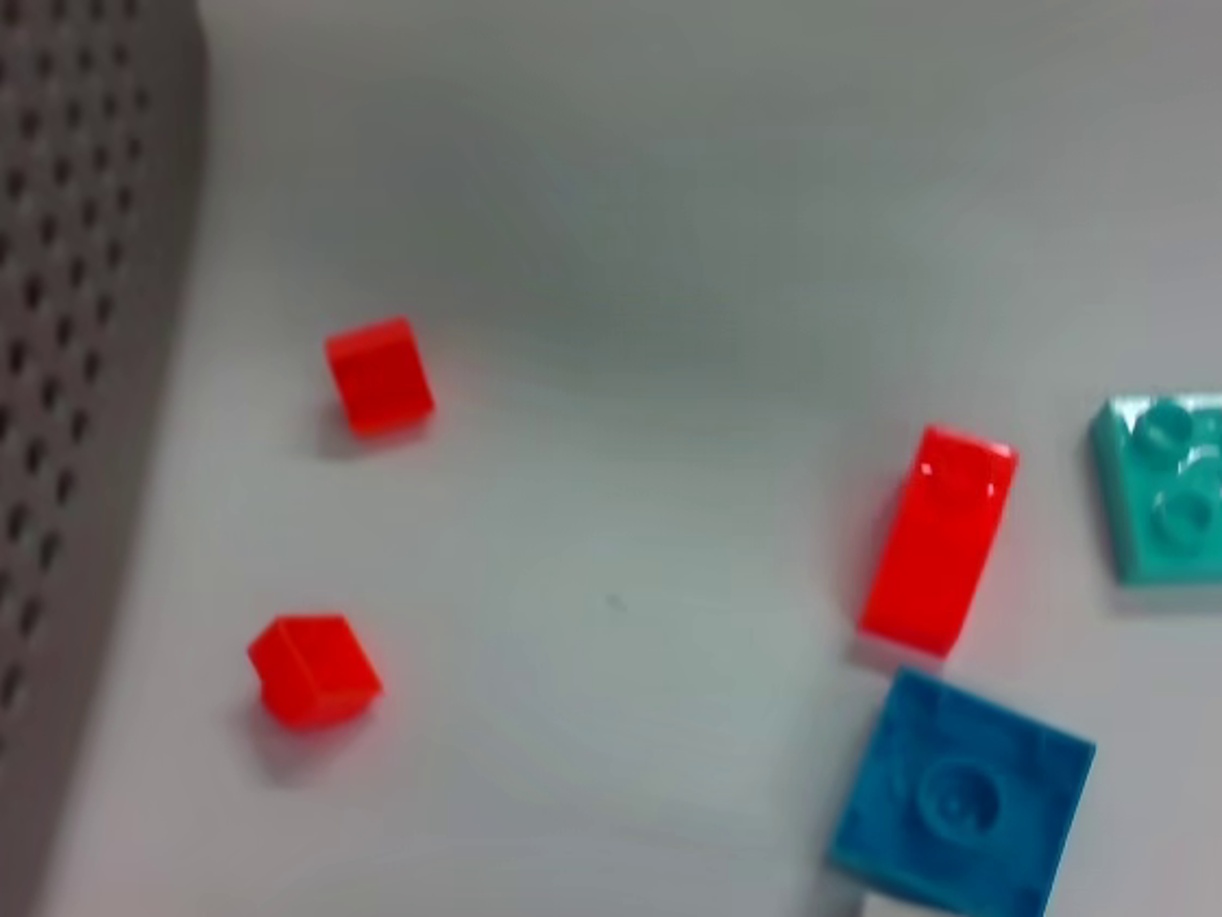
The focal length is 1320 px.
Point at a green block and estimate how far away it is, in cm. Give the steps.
Pixel: (1190, 467)
Endpoints: (1189, 395), (1196, 580)
Size in pixels = sqrt((1196 - 1189)**2 + (580 - 395)**2) = 185 px
Real size ~ 3.2 cm
Distance from the camera = focal length * real size / size in pixels = 1320 * 3.2 / 185 = 22.8 cm
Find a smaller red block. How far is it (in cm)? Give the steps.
Pixel: (377, 369)
Endpoints: (365, 329), (395, 427)
Size in pixels = sqrt((395 - 365)**2 + (427 - 329)**2) = 102 px
Real size ~ 1.8 cm
Distance from the camera = focal length * real size / size in pixels = 1320 * 1.8 / 102 = 23.3 cm
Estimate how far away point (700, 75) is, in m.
0.269
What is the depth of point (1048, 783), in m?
0.206
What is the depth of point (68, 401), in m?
0.196
